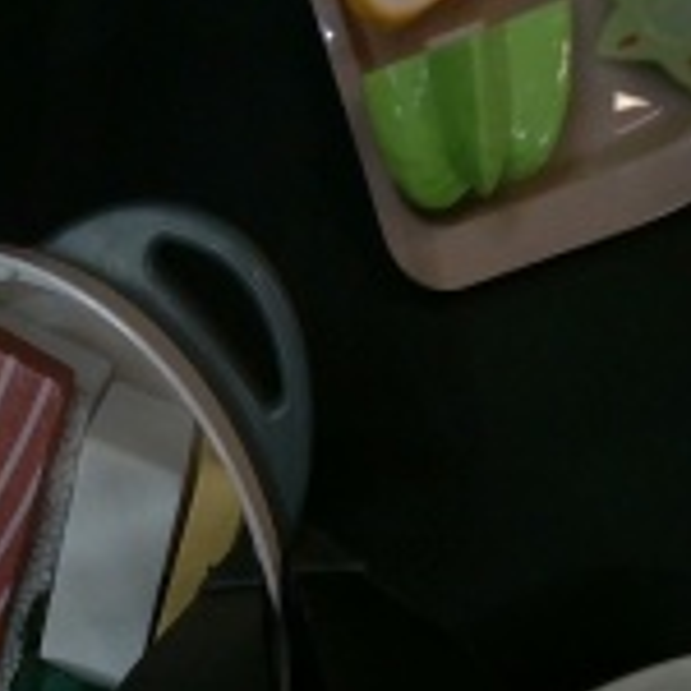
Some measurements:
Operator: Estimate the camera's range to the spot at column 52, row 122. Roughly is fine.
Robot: 22 cm
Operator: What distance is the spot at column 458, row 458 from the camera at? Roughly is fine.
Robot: 22 cm
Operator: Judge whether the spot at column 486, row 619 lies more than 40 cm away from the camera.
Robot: no
